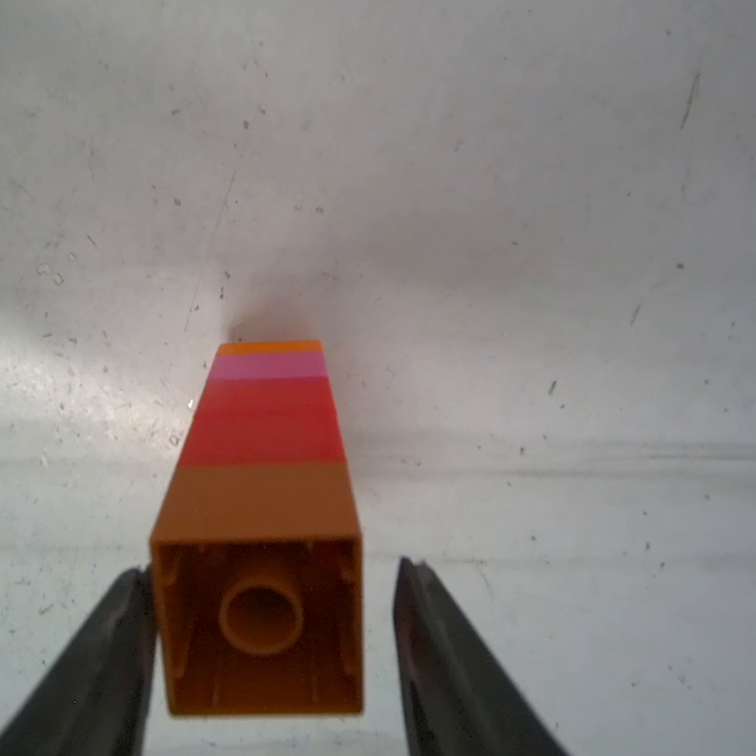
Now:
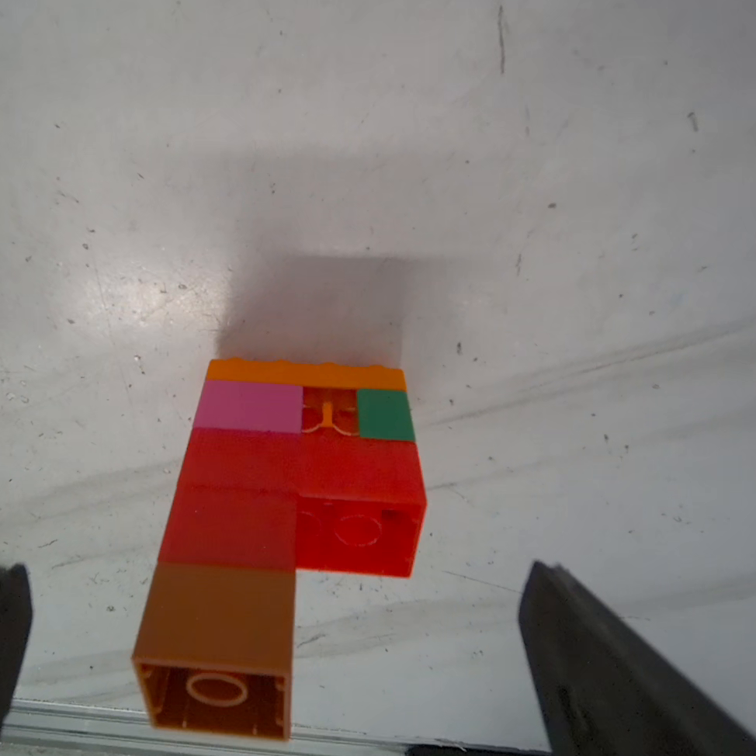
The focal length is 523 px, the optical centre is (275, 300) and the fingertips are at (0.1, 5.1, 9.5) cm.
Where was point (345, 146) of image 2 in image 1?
[535, 134]
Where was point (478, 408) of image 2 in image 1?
[543, 468]
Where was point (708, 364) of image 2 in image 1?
out of view
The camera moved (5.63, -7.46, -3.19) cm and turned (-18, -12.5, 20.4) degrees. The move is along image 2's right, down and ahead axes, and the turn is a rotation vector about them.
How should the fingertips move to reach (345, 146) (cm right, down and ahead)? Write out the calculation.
Same point in image 1: (535, 134)
Lens distortion: small
Without the rotation = (535, 134) rotated by (18, 12.5, -20.4) degrees = (634, -266)
Shift in y = -266 - 146 = -412 px
Pixels from centre = -266 - 300 = -566 px
Depth = (focal length × move down - pixels from centre × move ahead) / shift = (523 × (-7.46) - (-566) × (-3.19)) / (-412) = (-3901.58 - 1805.54) / (-412) = -5707.12 / (-412) = 13.9 cm
Right of the camera ≈ 1.8 cm
Down from the camera ≈ -3.8 cm
Offset = (right, down, depth) - fingertips = (1.8, -3.8, 13.9) - (0.1, 5.1, 9.5) = (1.7, -8.9, 4.4) cm
Between the fingers? no
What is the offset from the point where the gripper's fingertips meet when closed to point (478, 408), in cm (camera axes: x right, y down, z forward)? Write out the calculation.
Same point in image 1: (543, 468)
Lens distortion: small
Without the rotation = (543, 468) rotated by (18, 12.5, -20.4) degrees = (717, 175)
Shift in x = 717 - 478 = 239 px
Pixels from centre = 717 - 275 = 442 px
Depth = (focal length × move right - pixels from centre × move ahead) / shift = (523 × 5.63 - 442 × (-3.19)) / 239 = (2944.49 - (-1409.98)) / 239 = 4354.47 / 239 = 18.2 cm
Right of the camera ≈ 7.1 cm
Down from the camera ≈ 3.5 cm
Offset = (right, down, depth) - fingertips = (7.1, 3.5, 18.2) - (0.1, 5.1, 9.5) = (7.0, -1.6, 8.7) cm
Between the fingers? no
